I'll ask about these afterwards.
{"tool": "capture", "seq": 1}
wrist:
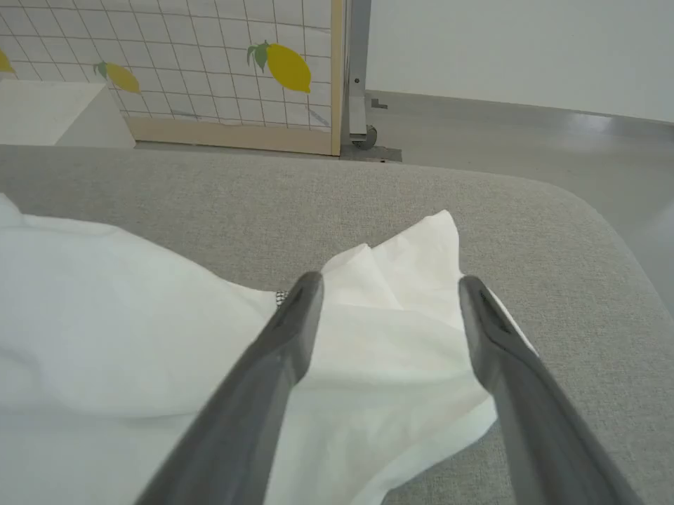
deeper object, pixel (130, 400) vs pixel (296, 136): pixel (296, 136)
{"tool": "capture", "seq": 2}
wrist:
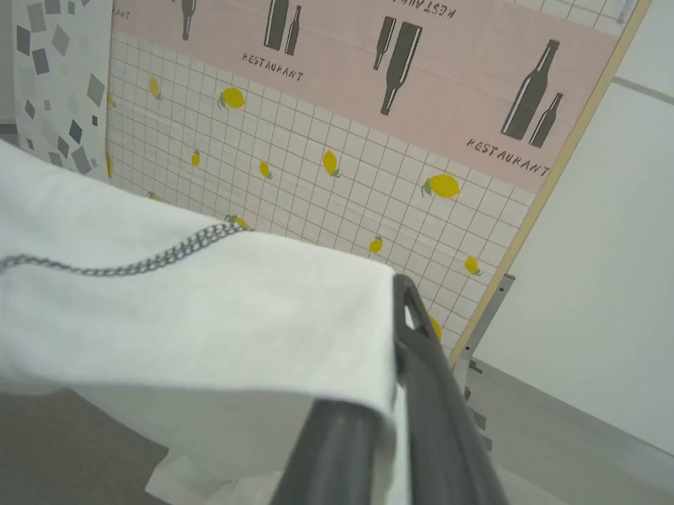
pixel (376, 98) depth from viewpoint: 764 mm
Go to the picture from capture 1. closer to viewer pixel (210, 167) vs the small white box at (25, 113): pixel (210, 167)
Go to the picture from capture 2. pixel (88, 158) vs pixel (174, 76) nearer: pixel (174, 76)
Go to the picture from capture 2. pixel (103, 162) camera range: 1222 mm
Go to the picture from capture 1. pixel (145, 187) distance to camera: 268 mm
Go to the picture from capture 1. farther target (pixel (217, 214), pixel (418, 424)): pixel (217, 214)
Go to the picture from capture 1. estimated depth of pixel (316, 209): 262 mm
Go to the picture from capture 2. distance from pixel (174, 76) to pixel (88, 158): 504 mm
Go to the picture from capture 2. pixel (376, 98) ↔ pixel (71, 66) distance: 1042 mm
